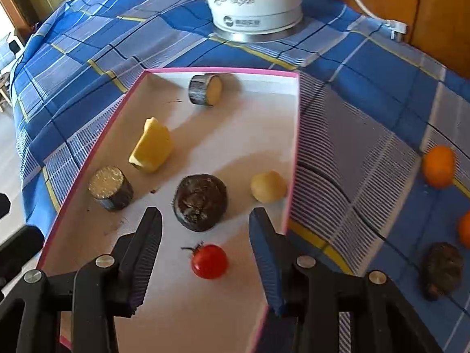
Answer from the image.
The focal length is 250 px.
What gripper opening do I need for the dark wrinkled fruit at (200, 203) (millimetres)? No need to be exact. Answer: 41 mm
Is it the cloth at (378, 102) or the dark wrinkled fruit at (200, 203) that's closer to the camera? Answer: the dark wrinkled fruit
